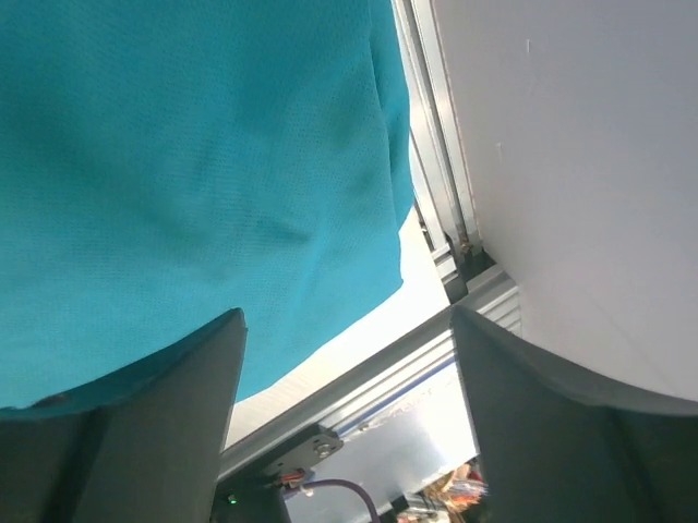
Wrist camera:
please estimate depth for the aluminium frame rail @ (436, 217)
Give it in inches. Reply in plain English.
Measured from the camera, the aluminium frame rail @ (436, 217) is 11.8 inches away.
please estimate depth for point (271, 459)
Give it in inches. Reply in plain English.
Measured from the camera, point (271, 459) is 15.5 inches away.
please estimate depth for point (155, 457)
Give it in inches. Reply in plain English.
Measured from the camera, point (155, 457) is 3.2 inches away.
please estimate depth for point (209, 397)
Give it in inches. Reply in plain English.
Measured from the camera, point (209, 397) is 4.4 inches away.
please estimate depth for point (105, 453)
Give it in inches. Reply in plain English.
Measured from the camera, point (105, 453) is 2.5 inches away.
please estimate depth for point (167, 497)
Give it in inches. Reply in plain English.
Measured from the camera, point (167, 497) is 3.4 inches away.
